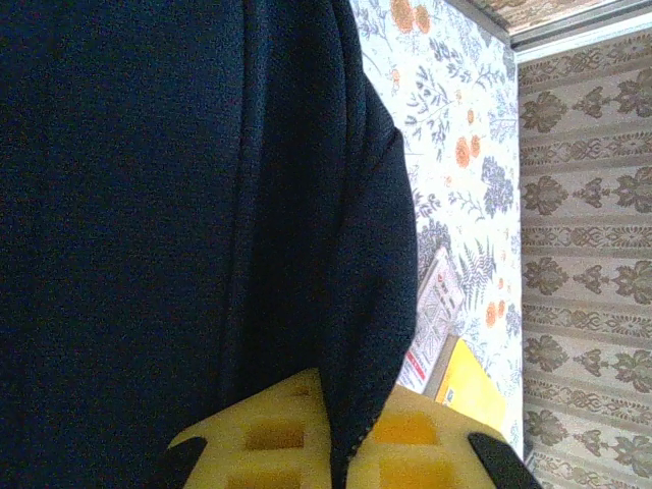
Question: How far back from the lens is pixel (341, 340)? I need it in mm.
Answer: 69 millimetres

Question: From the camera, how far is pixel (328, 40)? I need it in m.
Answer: 0.087 metres

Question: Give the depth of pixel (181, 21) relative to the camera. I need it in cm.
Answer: 8.2 centimetres

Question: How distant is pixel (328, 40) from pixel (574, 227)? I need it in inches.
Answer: 27.7 inches

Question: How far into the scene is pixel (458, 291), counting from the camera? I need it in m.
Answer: 0.488 metres

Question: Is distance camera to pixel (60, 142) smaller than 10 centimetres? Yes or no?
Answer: Yes

